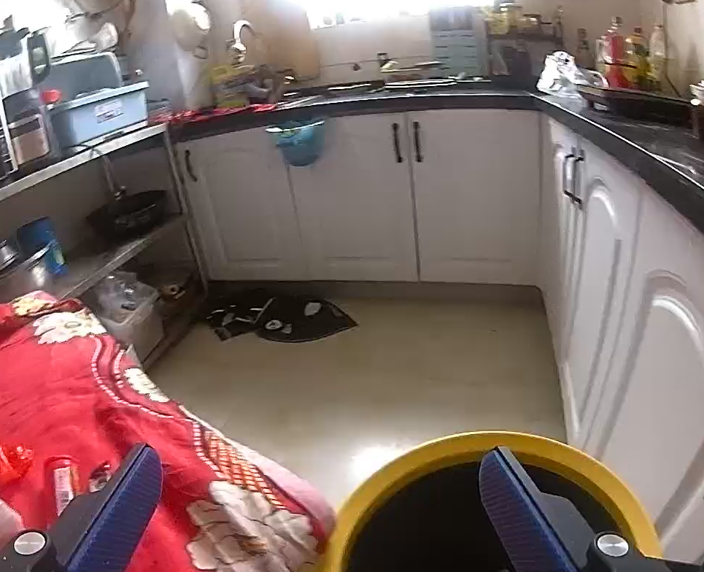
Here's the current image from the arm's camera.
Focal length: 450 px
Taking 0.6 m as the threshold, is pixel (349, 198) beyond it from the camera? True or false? True.
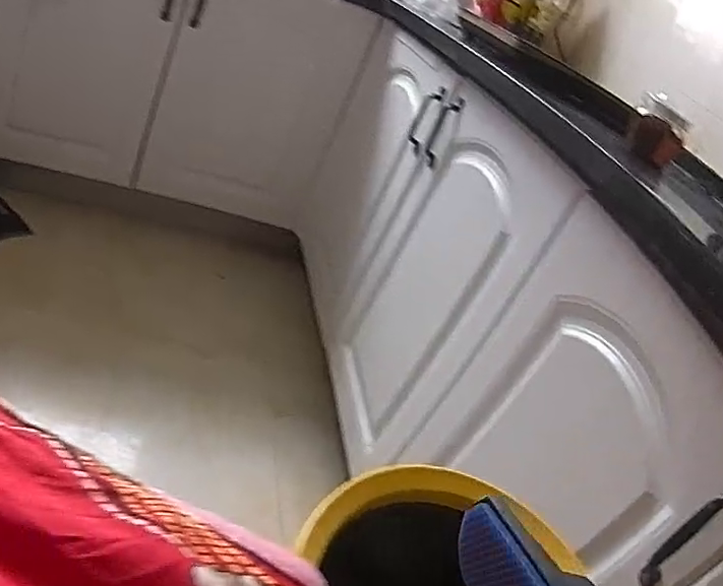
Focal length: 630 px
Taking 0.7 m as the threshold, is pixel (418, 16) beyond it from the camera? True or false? True.
